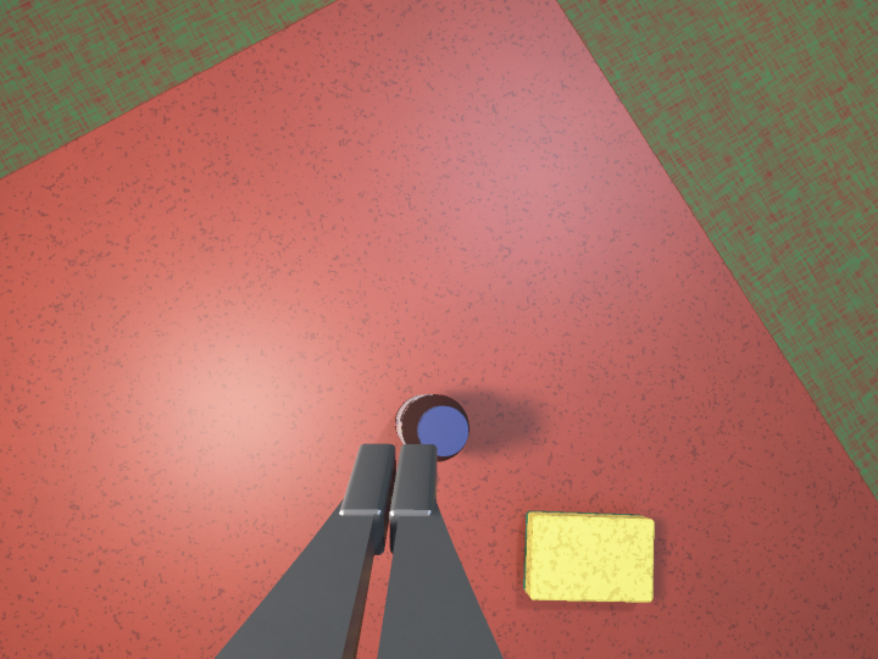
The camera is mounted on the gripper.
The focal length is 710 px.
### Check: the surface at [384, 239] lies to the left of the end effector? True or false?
True.

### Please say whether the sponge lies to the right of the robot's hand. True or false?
True.

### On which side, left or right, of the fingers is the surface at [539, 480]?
Right.

